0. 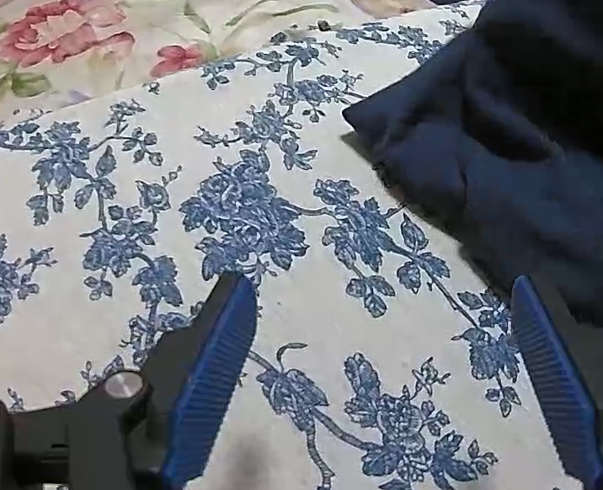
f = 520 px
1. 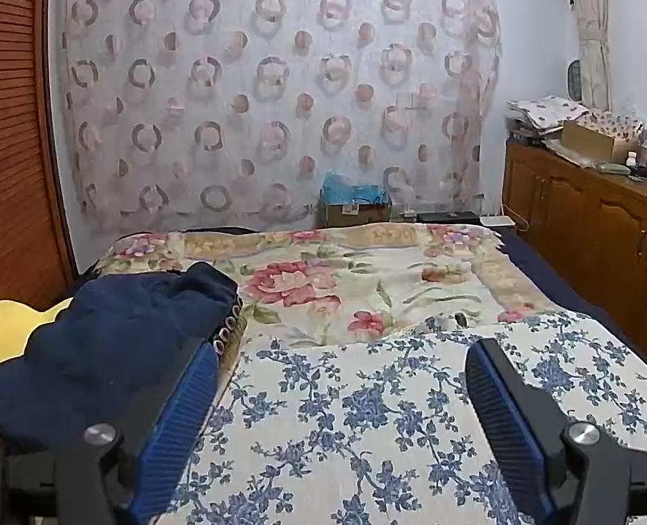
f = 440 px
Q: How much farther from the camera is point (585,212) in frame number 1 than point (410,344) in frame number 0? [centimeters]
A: 145.6 cm.
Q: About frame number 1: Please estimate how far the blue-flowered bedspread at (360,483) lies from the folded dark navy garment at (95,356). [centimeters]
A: ~24.9 cm.
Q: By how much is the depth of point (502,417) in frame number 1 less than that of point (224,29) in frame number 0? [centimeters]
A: 74.4 cm.
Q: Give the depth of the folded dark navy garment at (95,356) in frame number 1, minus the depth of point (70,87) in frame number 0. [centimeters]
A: -38.5 cm.
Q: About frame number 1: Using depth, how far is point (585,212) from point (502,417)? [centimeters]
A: ~190.9 cm.
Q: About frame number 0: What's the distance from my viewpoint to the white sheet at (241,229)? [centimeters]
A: ~21.3 cm.
